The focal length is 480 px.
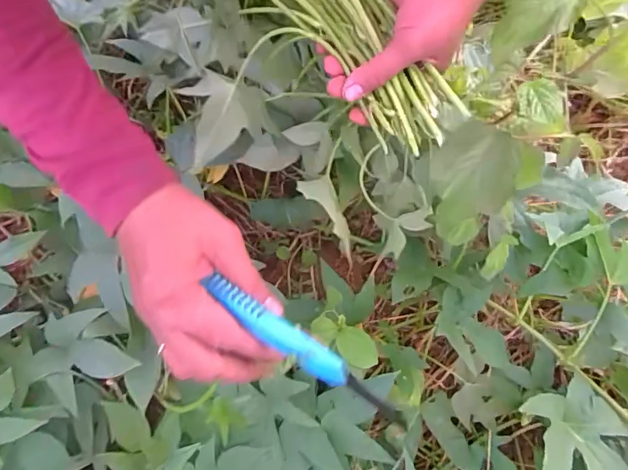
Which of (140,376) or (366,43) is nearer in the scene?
(366,43)

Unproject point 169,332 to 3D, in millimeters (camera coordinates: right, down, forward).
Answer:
(-89, 60, 298)

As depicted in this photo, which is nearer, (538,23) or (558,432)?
(538,23)

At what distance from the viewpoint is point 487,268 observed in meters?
0.462

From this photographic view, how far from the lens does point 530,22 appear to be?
32.6 cm

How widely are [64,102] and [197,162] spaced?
13.8cm

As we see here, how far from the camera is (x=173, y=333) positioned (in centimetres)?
29.8

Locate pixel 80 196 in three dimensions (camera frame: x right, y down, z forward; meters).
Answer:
(-0.154, -0.025, 0.316)

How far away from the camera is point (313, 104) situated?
20.72 inches

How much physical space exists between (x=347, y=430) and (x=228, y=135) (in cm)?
32.8

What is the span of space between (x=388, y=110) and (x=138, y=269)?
0.230 metres

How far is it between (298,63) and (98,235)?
0.926 feet

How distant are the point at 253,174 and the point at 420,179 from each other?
1.106 feet

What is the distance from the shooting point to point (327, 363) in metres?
0.283

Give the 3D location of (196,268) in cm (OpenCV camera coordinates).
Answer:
(-7.4, 2.1, 30.3)

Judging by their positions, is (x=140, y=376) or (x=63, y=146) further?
(x=140, y=376)

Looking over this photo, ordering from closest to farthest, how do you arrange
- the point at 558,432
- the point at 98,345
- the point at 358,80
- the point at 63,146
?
the point at 63,146, the point at 358,80, the point at 558,432, the point at 98,345

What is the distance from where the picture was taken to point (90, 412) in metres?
0.560

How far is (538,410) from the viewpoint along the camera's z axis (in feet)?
1.602

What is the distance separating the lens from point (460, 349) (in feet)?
1.691

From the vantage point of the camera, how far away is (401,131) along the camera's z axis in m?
0.395

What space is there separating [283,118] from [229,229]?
25.1cm

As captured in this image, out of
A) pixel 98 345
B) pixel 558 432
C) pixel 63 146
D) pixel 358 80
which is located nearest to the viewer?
pixel 63 146
